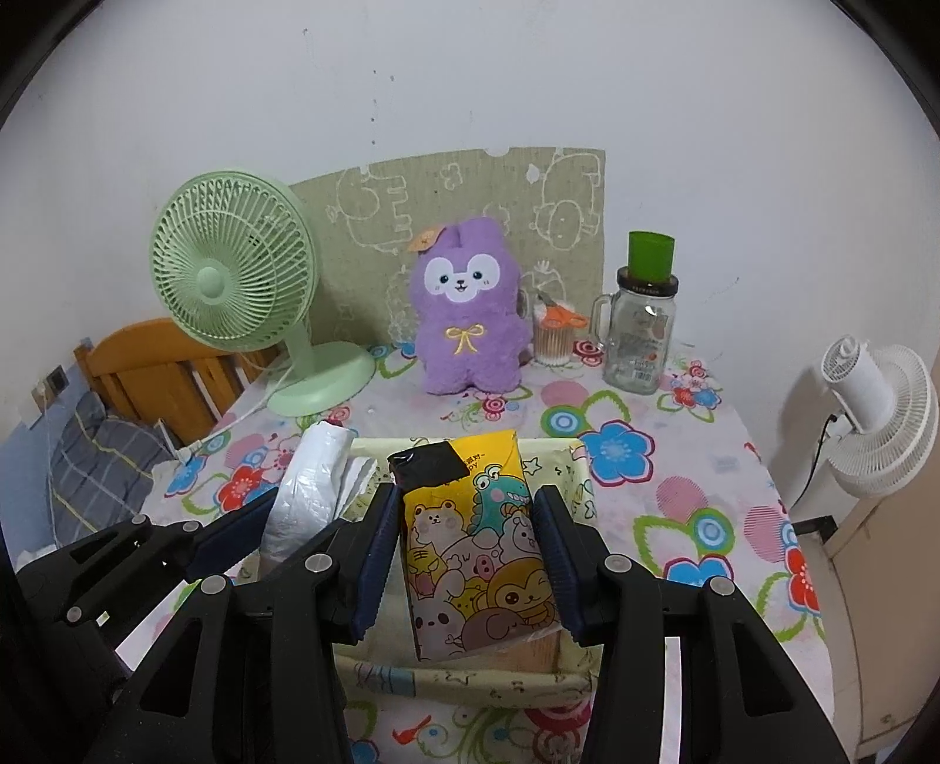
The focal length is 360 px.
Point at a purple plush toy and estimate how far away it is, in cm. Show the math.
Location: (465, 282)
Opposite edges: (417, 312), (516, 302)
Span in pixels = sqrt((516 - 417)^2 + (312 - 302)^2) = 100 px
Actual span ≈ 11.9 cm
Depth = focal length * actual span / span in pixels = 360 * 11.9 / 100 = 42.8 cm
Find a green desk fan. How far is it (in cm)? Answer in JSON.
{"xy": [233, 250], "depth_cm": 27.1}
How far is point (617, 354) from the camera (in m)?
0.390
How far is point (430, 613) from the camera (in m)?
0.092
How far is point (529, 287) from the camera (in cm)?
48.9
